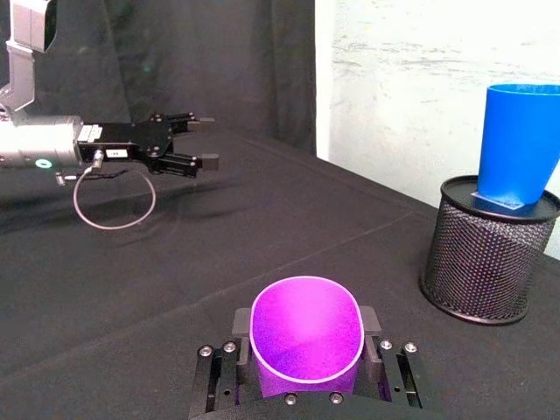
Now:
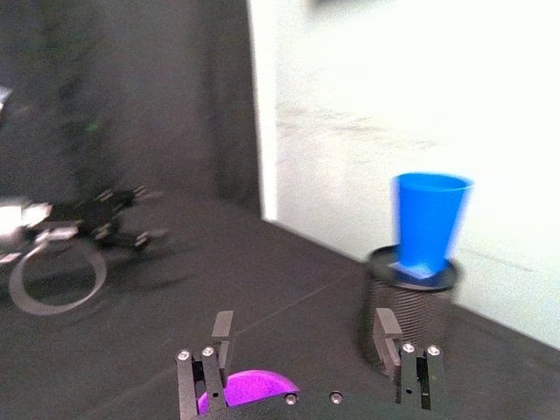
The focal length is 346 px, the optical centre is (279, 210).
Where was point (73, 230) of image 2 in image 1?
[125, 150]
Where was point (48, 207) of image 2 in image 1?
[100, 129]
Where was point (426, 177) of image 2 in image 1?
[529, 87]
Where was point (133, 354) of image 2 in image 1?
[184, 276]
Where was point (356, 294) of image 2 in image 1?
[420, 234]
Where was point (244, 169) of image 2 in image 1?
[299, 110]
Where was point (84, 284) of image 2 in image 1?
[137, 210]
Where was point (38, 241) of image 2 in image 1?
[92, 161]
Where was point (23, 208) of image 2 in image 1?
[75, 128]
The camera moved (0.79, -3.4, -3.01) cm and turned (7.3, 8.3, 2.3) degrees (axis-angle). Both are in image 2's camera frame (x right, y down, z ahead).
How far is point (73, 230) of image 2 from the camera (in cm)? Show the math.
Same point in image 1: (125, 150)
Lens distortion: small
Without the rotation = (125, 150) rotated by (-7.3, -8.3, -2.3) degrees = (61, 199)
Parallax in y = 199 − 230 = -31 px
Pixels from centre = 199 − 210 = -11 px
Depth = (focal length × move down − pixels from centre × move ahead) / parallax = (346 × (-3.4) − (-11) × (-3.01)) / (-31) = (-1176.4 − 33.11) / (-31) = -1209.51 / (-31) = 39.0 cm
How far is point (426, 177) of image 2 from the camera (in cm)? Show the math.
Same point in image 1: (529, 87)
Lens distortion: small
Without the rotation = (529, 87) rotated by (-7.3, -8.3, -2.3) degrees = (449, 135)
Parallax in y = 135 − 177 = -42 px
Pixels from centre = 135 − 210 = -75 px
Depth = (focal length × move down − pixels from centre × move ahead) / parallax = (346 × (-3.4) − (-75) × (-3.01)) / (-42) = (-1176.4 − 225.75) / (-42) = -1402.15 / (-42) = 33.4 cm
